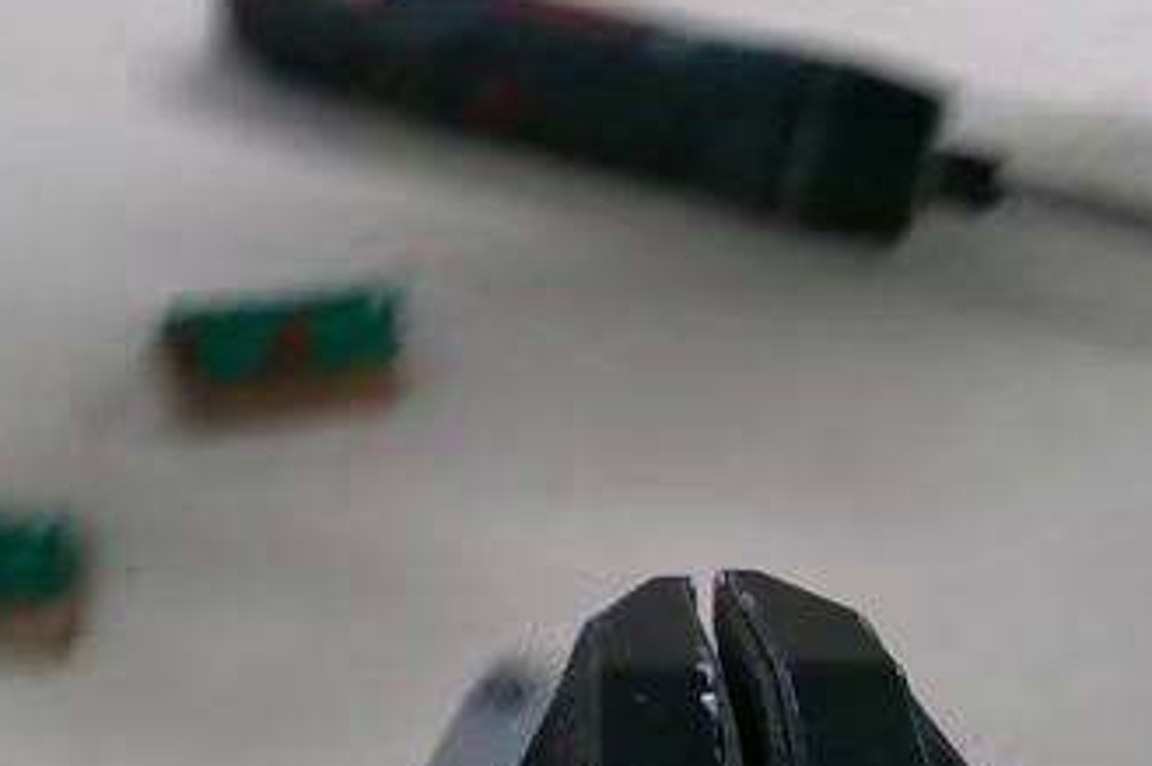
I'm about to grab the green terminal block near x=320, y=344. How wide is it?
0.021 m
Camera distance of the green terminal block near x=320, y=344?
0.267 m
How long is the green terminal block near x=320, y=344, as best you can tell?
0.044 m
